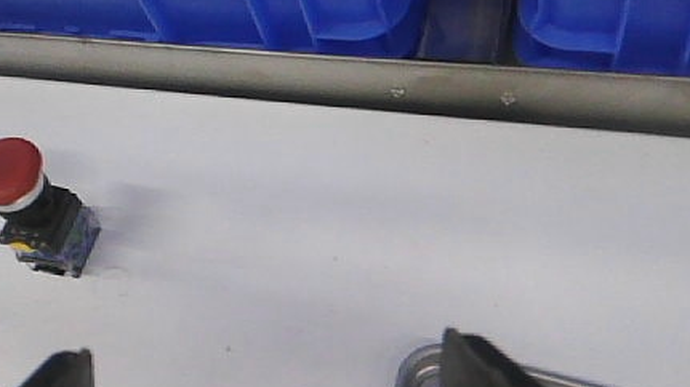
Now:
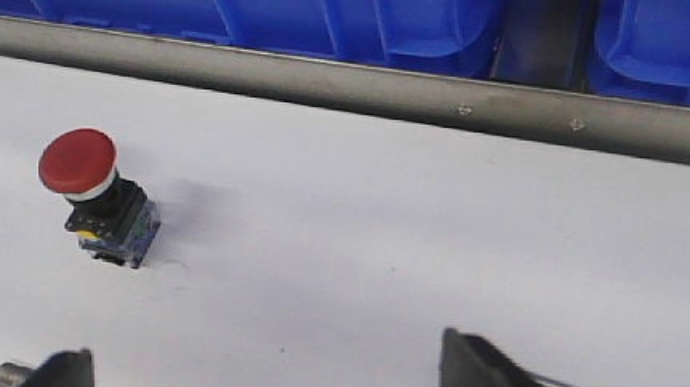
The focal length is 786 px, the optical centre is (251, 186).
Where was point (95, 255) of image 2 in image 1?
[34, 266]
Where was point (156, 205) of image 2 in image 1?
[92, 211]
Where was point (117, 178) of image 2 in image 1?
[47, 186]
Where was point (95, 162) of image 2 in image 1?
[21, 171]
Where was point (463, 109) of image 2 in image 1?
[396, 91]
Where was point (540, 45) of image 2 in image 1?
[466, 21]
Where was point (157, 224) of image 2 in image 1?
[96, 231]
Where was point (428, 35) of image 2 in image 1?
[353, 18]
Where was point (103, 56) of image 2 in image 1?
[32, 62]
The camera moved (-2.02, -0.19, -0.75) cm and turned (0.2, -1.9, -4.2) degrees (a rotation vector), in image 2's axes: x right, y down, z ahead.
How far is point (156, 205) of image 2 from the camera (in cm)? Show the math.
Same point in image 1: (92, 211)
Lens distortion: small
Corrected for the turn = (92, 211) rotated by (-0.2, 1.9, 4.2) degrees = (117, 203)
Disparity in x = 117 - 156 = -39 px
Pixels from centre = 117 - 251 = -134 px
Depth = (focal length * move right - pixels from centre * move ahead) / disparity = (786 * (-2.02) - (-134) * (-0.75)) / (-39) = (-1587.72 - 100.5) / (-39) = -1688.22 / (-39) = 43.3 cm
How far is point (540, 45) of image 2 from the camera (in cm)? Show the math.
Same point in image 1: (466, 21)
Lens distortion: small
Corrected for the turn = (466, 21) rotated by (-0.2, 1.9, 4.2) degrees = (506, 40)
Disparity in x = 506 - 540 = -34 px
Pixels from centre = 506 - 251 = 255 px
Depth = (focal length * move right - pixels from centre * move ahead) / disparity = (786 * (-2.02) - 255 * (-0.75)) / (-34) = (-1587.72 - (-191.25)) / (-34) = -1396.47 / (-34) = 41.1 cm
